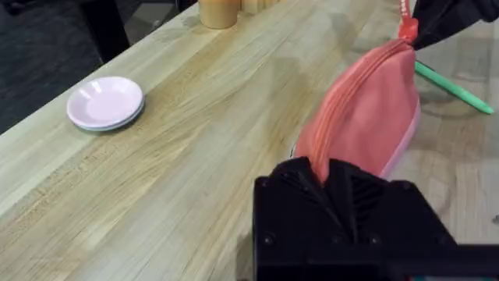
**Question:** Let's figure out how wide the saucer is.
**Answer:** 0.082 metres

